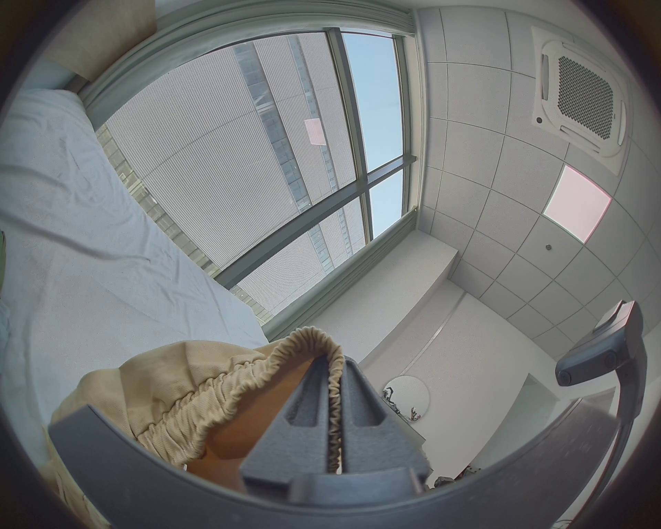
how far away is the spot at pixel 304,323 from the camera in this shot Maybe 198.8 cm.
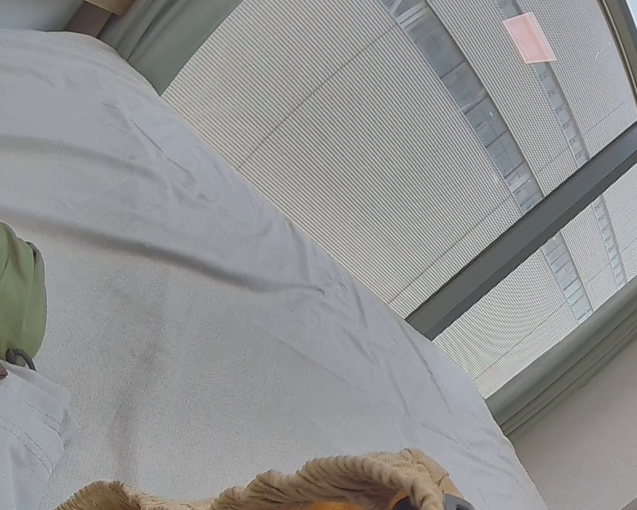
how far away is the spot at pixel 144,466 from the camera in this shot Maybe 21.8 cm.
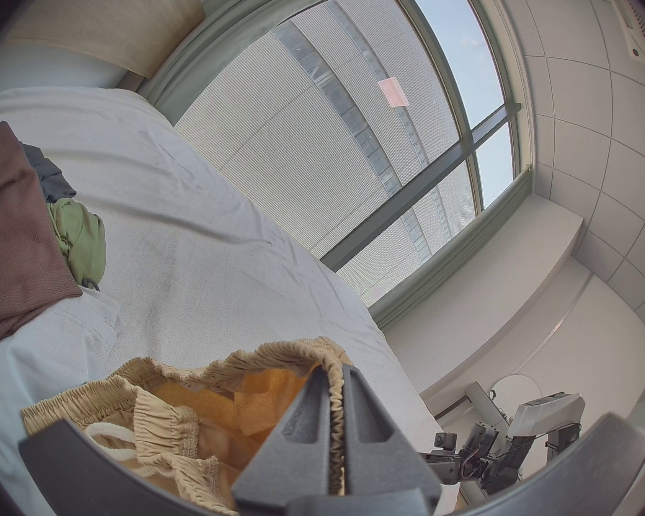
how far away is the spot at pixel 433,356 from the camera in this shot Maybe 159.5 cm.
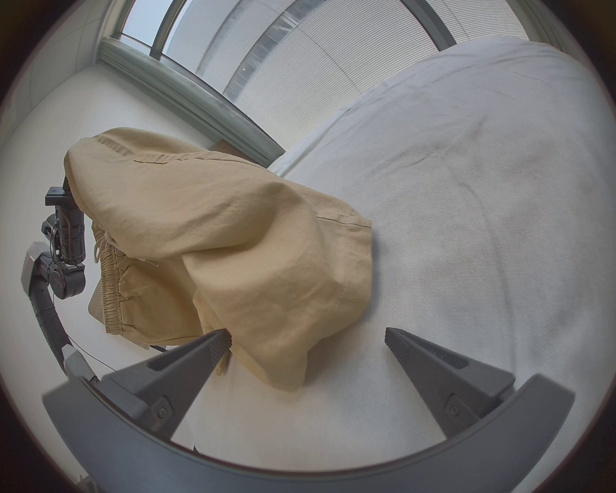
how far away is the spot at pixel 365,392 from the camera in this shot Maybe 8.3 cm.
